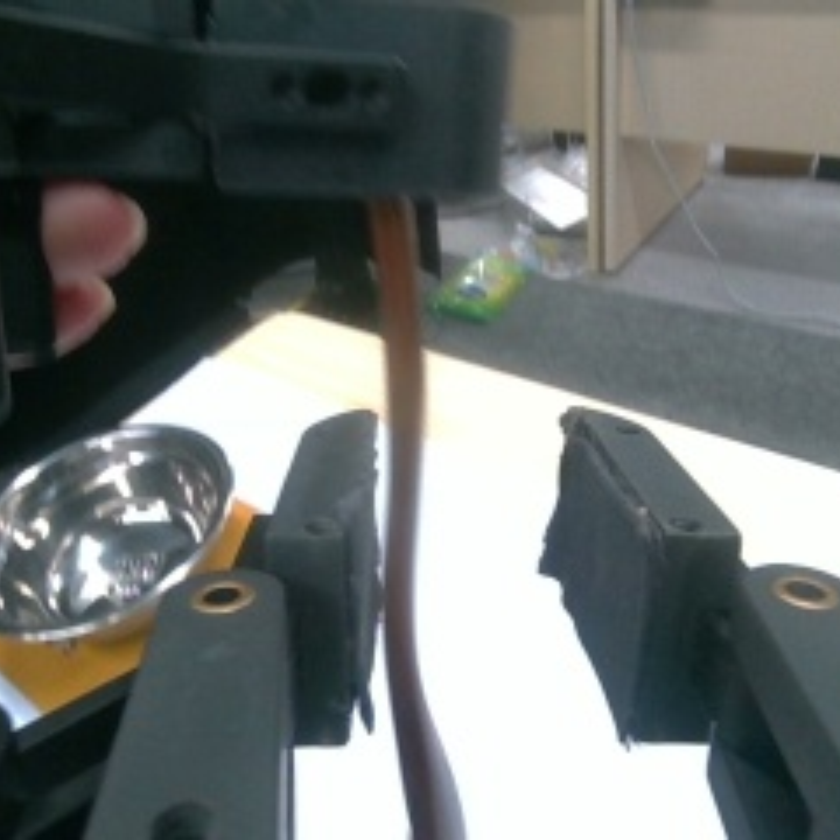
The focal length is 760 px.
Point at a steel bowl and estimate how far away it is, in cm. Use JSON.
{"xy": [96, 533], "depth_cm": 41.3}
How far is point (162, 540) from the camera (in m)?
0.407
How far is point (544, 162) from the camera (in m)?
2.178
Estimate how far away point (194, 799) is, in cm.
4.7
